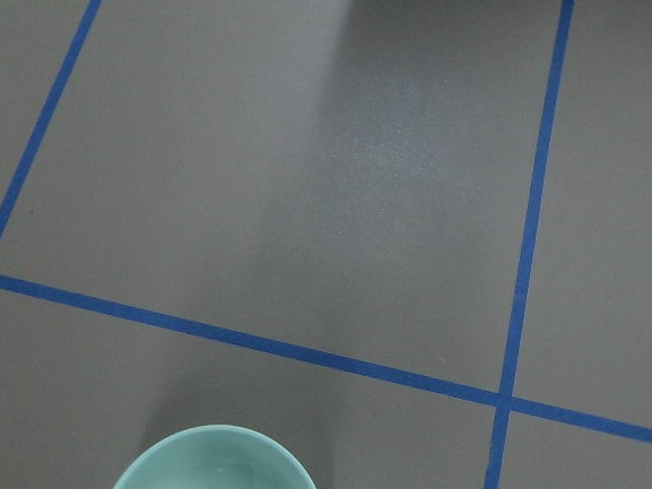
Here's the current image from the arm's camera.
Tell which is farther away: the surface at [86, 60] or the surface at [120, 460]. Return JSON. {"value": "surface at [86, 60]"}
How far is it from the surface at [1, 33] over to the surface at [514, 460] (millimetres)? Return JSON. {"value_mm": 529}
Quick one: depth of the surface at [1, 33] (millimetres)? Return JSON. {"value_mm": 442}
How far apart are the surface at [498, 180] and the surface at [120, 460] in real space, point to point (millimetres)? Return JSON. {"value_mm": 351}
Give an estimate of the distance between the surface at [302, 322] and the surface at [602, 482]. Report lengths in millimetres. Return JSON. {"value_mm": 242}
More than 270 mm between the camera and the surface at [514, 460]? Return JSON. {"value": true}
Looking at this photo, what's the depth of the surface at [302, 322] (millimetres)? Return JSON. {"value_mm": 388}
